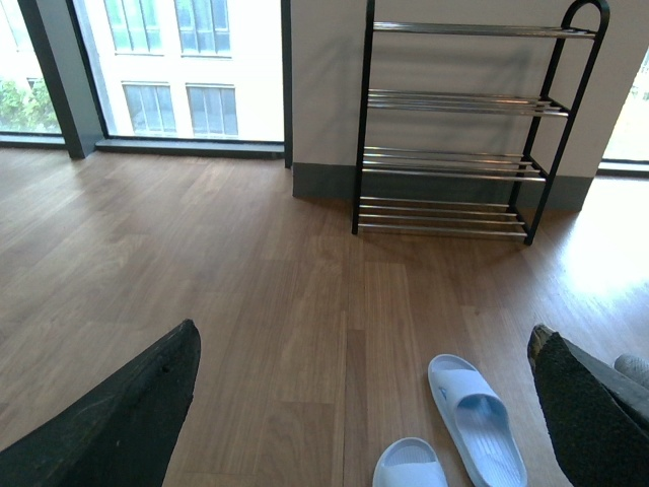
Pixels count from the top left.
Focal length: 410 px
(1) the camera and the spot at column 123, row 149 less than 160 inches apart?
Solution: yep
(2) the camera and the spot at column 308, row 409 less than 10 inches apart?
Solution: nope
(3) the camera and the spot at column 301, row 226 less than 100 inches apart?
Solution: yep
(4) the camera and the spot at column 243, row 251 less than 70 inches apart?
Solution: yep
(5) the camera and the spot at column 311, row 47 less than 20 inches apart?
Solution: nope
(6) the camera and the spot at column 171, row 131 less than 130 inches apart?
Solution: yep
